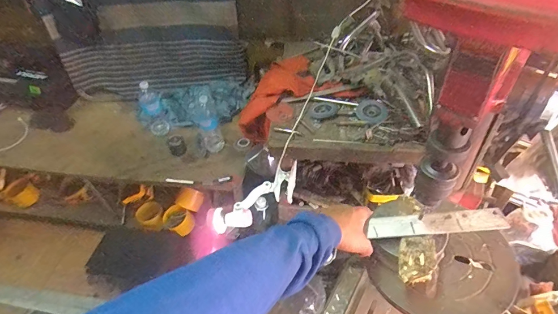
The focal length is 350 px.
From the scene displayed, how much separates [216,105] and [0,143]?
884 mm

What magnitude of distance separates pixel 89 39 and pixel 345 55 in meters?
1.10

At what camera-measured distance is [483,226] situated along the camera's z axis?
0.56 metres

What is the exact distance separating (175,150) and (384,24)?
0.92 meters

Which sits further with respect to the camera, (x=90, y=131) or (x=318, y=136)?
(x=90, y=131)

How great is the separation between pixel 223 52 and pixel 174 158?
0.51m

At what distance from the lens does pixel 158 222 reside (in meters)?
1.47

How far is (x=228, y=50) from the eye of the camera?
1514mm

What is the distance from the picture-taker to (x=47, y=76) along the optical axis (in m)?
1.50

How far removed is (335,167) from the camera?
4.215ft

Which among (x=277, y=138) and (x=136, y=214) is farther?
(x=136, y=214)

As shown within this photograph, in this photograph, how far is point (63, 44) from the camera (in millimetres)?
1524

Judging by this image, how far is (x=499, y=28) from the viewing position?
0.28 metres

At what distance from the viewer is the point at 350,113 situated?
1.03 meters

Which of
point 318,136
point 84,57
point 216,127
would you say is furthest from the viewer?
point 84,57

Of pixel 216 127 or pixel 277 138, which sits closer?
pixel 277 138

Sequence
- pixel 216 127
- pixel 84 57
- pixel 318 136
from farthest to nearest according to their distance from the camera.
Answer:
pixel 84 57, pixel 216 127, pixel 318 136

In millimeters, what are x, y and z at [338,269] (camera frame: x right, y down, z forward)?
(220, 415, 1288)

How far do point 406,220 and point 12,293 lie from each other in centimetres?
161.4

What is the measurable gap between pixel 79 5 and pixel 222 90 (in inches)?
24.74

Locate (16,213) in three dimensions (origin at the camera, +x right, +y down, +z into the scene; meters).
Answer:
(-1.183, 0.255, 1.571)

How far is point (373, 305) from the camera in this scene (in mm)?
924

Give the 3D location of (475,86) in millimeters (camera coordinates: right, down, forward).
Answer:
(212, -76, 375)
